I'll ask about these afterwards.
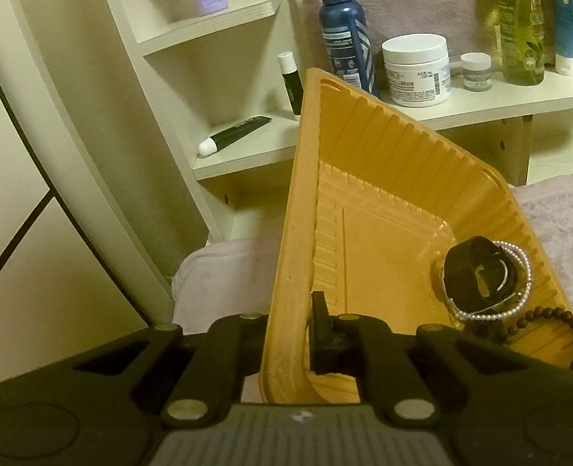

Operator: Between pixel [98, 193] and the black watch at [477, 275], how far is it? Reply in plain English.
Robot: Going straight from the black watch at [477, 275] to pixel [98, 193] covers 16.9 inches.
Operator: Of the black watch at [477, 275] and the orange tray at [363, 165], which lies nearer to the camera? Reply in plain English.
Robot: The black watch at [477, 275] and the orange tray at [363, 165] differ in depth, and the closer of them is the black watch.
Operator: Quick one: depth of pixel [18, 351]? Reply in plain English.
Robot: The picture puts pixel [18, 351] at a depth of 13.2 inches.
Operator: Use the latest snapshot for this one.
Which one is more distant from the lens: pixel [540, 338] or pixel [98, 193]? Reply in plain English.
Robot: As for pixel [540, 338] and pixel [98, 193], the farther away is pixel [98, 193].
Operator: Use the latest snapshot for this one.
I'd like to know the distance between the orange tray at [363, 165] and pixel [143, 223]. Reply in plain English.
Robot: The distance of the orange tray at [363, 165] from pixel [143, 223] is about 13.4 inches.
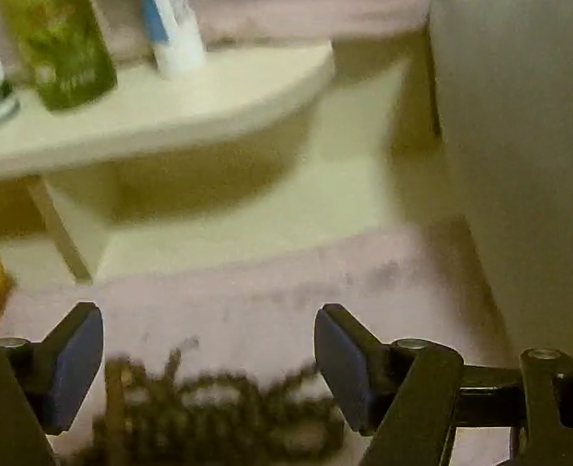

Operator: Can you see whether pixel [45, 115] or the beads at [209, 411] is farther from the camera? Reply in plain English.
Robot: Between pixel [45, 115] and the beads at [209, 411], the one lying at greater depth is pixel [45, 115].
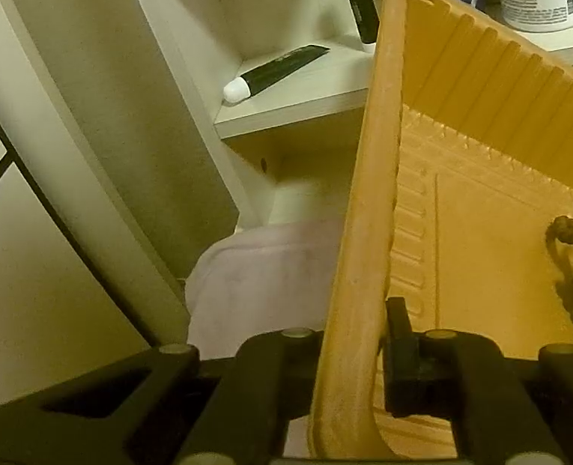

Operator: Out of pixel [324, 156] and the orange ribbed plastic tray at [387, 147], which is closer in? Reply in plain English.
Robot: For pixel [324, 156] versus the orange ribbed plastic tray at [387, 147], closer to the camera is the orange ribbed plastic tray at [387, 147].
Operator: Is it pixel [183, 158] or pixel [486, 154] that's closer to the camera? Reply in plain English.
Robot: Of pixel [183, 158] and pixel [486, 154], the shallower in depth is pixel [486, 154].
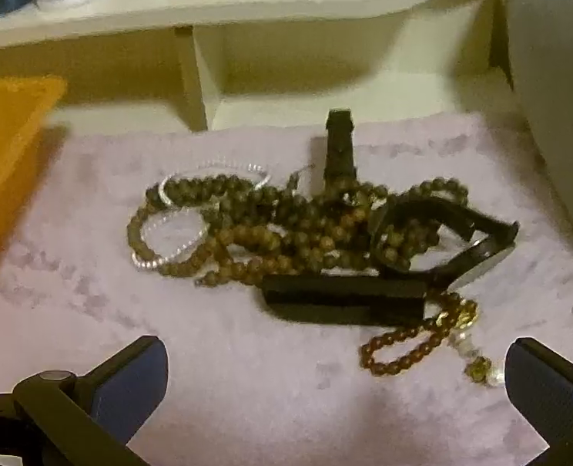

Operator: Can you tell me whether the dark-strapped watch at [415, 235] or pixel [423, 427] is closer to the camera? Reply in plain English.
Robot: Weighing the dark-strapped watch at [415, 235] against pixel [423, 427] for camera distance, the nearer is pixel [423, 427].
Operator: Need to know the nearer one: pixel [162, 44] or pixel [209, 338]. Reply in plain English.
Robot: Between pixel [162, 44] and pixel [209, 338], the one more in the foreground is pixel [209, 338].
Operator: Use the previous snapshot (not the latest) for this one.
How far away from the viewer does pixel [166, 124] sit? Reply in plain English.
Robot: From where the picture was taken, pixel [166, 124] is about 18.6 inches away.
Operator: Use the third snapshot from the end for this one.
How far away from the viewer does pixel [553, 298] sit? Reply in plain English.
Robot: Seen from the camera, pixel [553, 298] lies at a depth of 7.9 inches.
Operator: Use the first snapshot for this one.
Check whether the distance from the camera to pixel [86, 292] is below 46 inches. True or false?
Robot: true
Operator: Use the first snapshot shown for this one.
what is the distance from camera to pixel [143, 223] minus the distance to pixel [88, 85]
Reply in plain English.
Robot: Compared with pixel [88, 85], pixel [143, 223] is farther from the lens by 5.2 inches.
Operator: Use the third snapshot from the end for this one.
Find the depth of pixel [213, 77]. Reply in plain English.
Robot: Relative to the camera, pixel [213, 77] sits at a depth of 12.2 inches.
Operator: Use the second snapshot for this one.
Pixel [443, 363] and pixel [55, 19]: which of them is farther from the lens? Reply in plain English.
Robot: Of pixel [443, 363] and pixel [55, 19], the one with the larger depth is pixel [55, 19].
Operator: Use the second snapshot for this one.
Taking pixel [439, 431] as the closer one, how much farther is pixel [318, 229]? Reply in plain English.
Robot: The extra depth of pixel [318, 229] over pixel [439, 431] is 11.2 inches.
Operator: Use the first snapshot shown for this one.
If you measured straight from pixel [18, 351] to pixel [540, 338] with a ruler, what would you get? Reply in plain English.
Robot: From pixel [18, 351] to pixel [540, 338] it is 19.0 inches.
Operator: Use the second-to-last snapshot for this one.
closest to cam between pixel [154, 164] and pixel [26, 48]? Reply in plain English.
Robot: Between pixel [154, 164] and pixel [26, 48], the one closer to the camera is pixel [26, 48].
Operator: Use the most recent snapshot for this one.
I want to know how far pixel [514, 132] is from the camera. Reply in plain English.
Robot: The range from the camera to pixel [514, 132] is 14.5 inches.
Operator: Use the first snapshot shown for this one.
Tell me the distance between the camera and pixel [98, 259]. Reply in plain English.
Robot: In camera coordinates, pixel [98, 259] has a depth of 20.4 inches.
